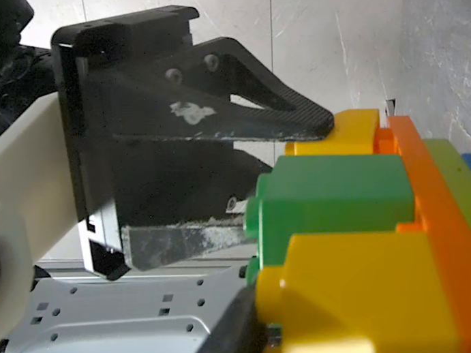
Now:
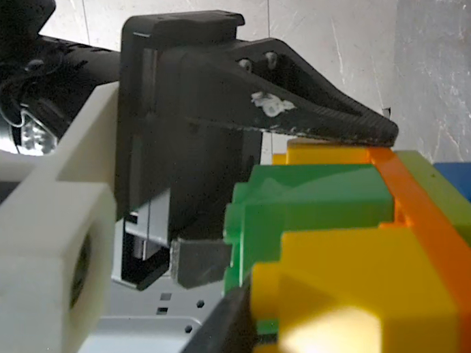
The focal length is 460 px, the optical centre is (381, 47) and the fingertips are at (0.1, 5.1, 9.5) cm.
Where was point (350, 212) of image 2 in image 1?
[367, 211]
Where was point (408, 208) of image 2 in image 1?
[427, 208]
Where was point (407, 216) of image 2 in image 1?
[424, 218]
